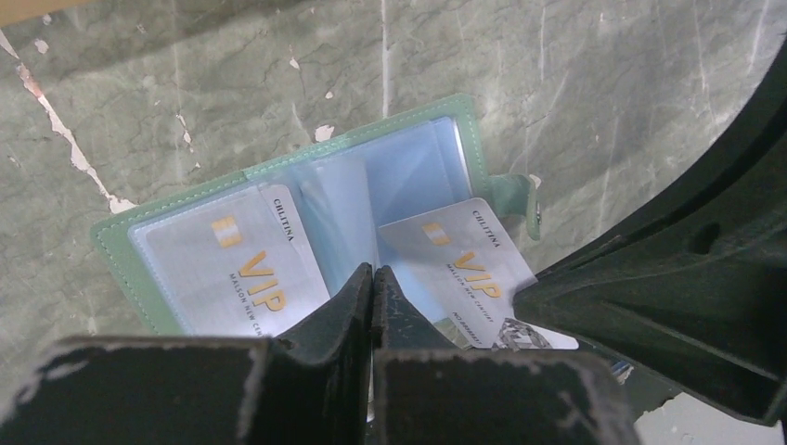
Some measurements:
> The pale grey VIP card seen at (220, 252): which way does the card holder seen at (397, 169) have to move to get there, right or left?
left
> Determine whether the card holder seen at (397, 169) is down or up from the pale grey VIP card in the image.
up
